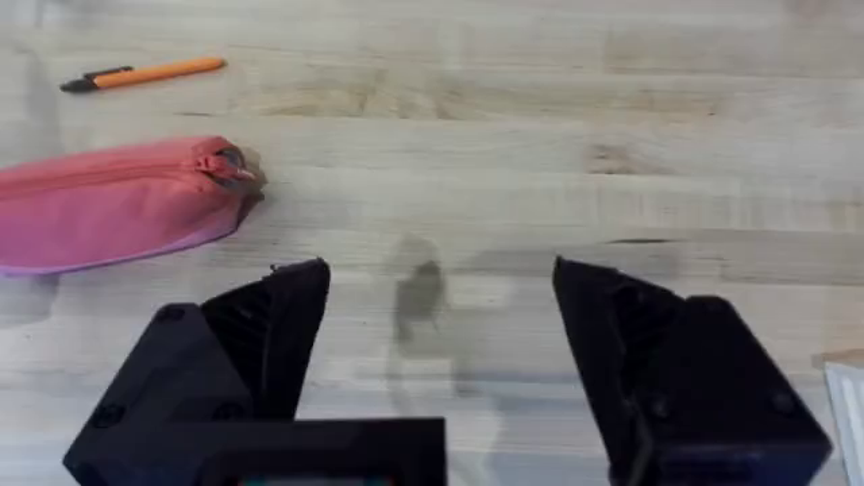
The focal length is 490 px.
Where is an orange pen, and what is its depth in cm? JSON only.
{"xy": [122, 76], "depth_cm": 44.0}
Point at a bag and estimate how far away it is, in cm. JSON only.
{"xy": [137, 201], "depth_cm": 36.3}
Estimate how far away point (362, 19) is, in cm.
45.0
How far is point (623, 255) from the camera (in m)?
0.423
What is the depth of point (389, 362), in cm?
41.9
